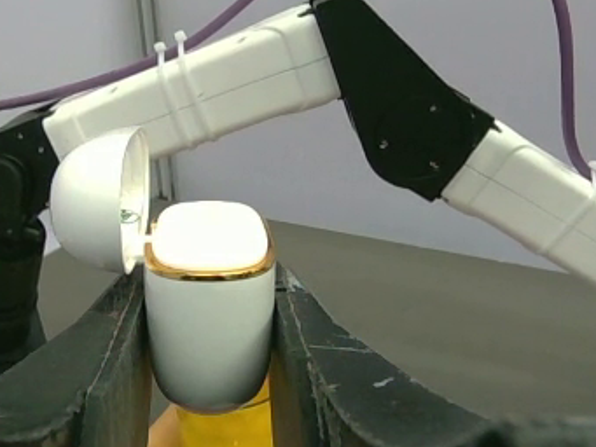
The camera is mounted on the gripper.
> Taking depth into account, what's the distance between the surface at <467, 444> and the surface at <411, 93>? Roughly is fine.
37 centimetres
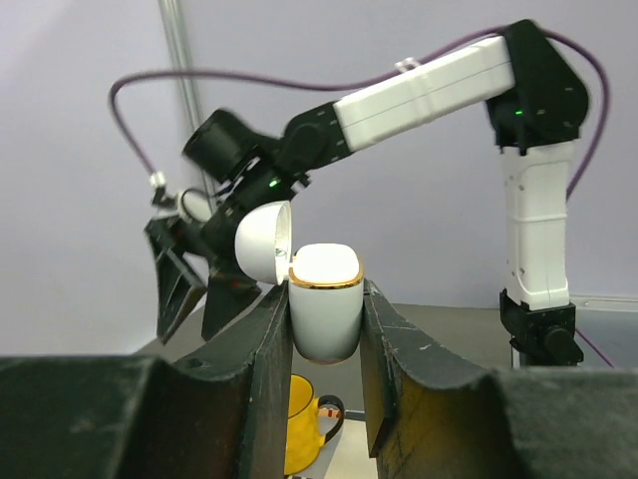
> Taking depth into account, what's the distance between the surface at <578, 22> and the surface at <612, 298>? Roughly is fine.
50 centimetres
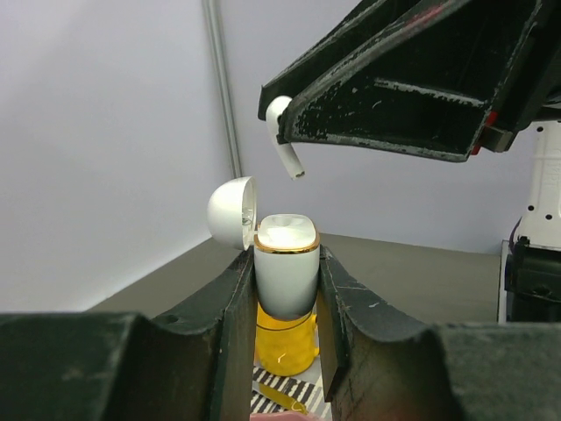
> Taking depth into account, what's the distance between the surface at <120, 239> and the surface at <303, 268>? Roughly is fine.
77 centimetres
